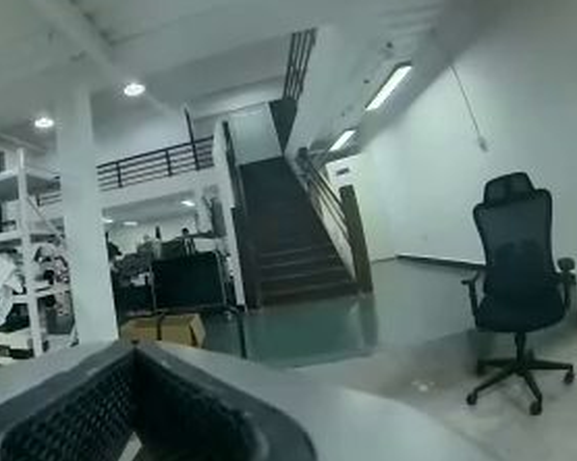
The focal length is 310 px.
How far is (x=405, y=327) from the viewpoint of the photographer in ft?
8.686

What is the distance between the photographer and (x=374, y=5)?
2219 mm

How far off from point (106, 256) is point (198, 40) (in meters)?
1.826

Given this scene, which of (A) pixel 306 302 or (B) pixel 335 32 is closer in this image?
(B) pixel 335 32

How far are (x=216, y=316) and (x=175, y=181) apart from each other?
4822mm

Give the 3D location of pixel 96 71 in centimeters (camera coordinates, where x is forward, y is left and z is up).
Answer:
(192.3, 139.8, 126.2)

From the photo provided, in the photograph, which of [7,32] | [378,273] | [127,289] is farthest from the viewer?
[378,273]

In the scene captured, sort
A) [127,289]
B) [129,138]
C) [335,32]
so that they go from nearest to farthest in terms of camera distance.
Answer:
[335,32], [127,289], [129,138]

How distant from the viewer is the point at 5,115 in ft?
6.019

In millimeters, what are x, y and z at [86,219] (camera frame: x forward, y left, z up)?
(1923, 1413, 53)

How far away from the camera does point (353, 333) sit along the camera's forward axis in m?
2.697

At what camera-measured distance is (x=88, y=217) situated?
1945 mm

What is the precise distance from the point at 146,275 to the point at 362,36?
12.497 feet

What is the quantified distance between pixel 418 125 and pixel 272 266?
2.692m

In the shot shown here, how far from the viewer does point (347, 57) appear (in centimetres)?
309.1

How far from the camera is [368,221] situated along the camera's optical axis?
622.0 centimetres

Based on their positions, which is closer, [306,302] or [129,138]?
[306,302]

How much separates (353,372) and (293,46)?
4.607 m

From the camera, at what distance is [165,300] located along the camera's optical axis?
136.55 inches

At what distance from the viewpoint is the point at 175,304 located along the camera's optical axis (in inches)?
136.98

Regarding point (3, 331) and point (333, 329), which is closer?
point (3, 331)

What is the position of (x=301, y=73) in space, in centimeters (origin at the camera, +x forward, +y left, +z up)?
(483.6, -35.0, 241.4)

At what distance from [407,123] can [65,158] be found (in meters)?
4.367
